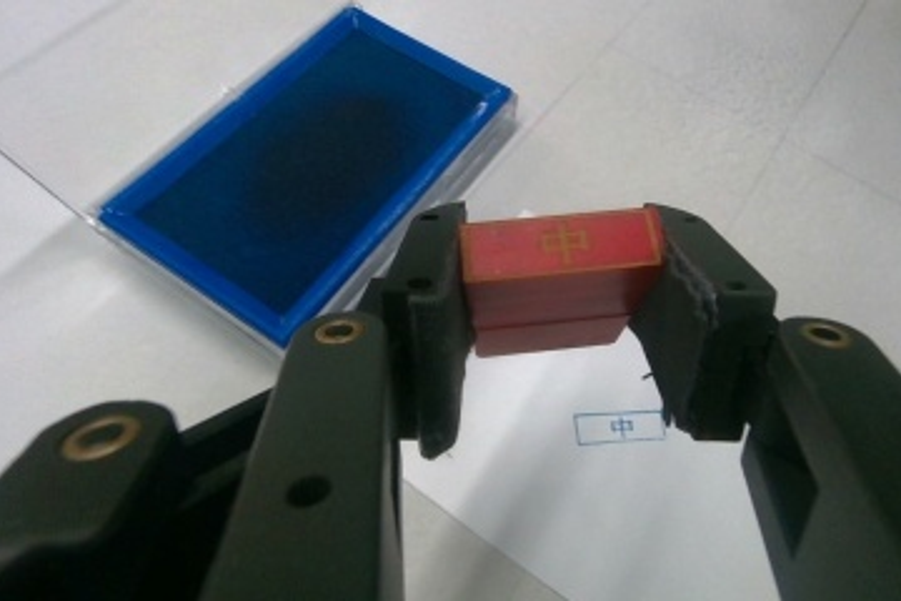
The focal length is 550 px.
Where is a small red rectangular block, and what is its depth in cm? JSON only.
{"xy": [556, 279], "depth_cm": 7.9}
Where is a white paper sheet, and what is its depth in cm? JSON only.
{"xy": [586, 502], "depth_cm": 16.7}
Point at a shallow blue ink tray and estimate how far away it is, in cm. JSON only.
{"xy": [301, 164], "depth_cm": 19.7}
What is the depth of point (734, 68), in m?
0.26
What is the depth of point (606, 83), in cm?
24.6
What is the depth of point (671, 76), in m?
0.25
